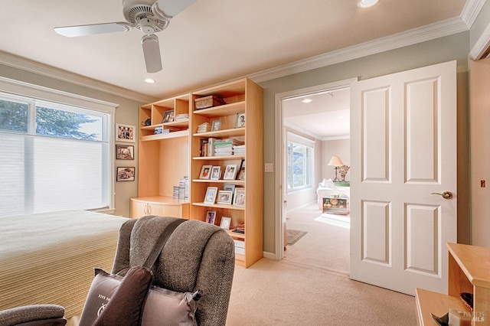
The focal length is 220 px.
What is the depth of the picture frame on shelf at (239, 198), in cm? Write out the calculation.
Endpoints: (239, 187), (238, 206)
Actual size ≈ 26.0 cm
Size in pixels = √((239 − 238)² + (206 − 187)²) = 19 px
Depth = focal length × actual size / size in pixels = 220 × 26.0 / 19 = 301.1 cm
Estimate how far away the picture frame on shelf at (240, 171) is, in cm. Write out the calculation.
Endpoints: (242, 159), (240, 180)
Actual size ≈ 28.7 cm
Size in pixels = √((242 − 240)² + (180 − 159)²) = 21 px
Depth = focal length × actual size / size in pixels = 220 × 28.7 / 21 = 300.7 cm
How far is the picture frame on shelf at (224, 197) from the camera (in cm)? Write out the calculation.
Endpoints: (217, 197), (232, 197)
Actual size ≈ 22.3 cm
Size in pixels = 232 − 217 = 15 px
Depth = focal length × actual size / size in pixels = 220 × 22.3 / 15 = 327.1 cm
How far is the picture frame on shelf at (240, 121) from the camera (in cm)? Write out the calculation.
Endpoints: (240, 112), (240, 127)
Actual size ≈ 20.0 cm
Size in pixels = 127 − 112 = 15 px
Depth = focal length × actual size / size in pixels = 220 × 20.0 / 15 = 293.3 cm
